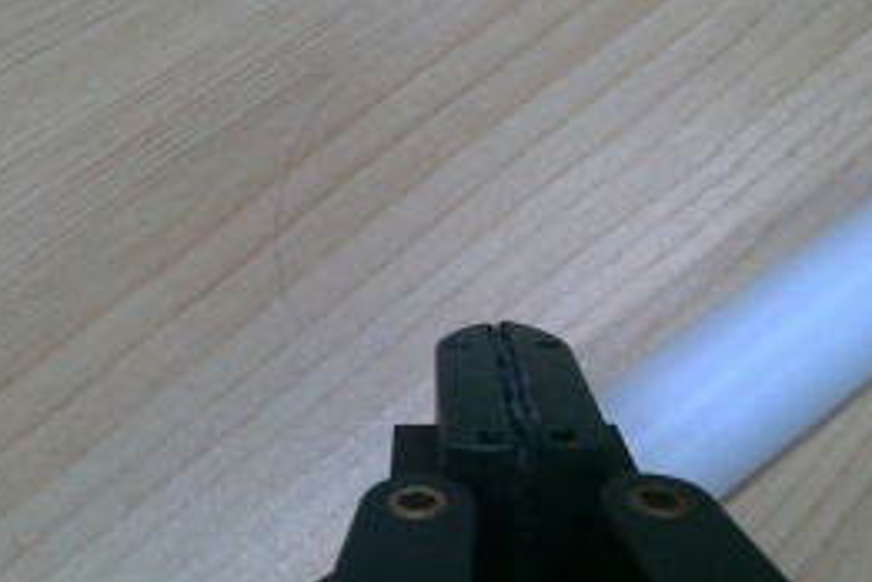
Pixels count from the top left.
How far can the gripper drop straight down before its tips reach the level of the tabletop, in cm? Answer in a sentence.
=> The drop is 2.3 centimetres.
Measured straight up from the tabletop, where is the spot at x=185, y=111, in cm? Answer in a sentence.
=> It's 0.0 centimetres up.
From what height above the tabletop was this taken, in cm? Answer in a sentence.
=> The camera is at 13.4 centimetres.
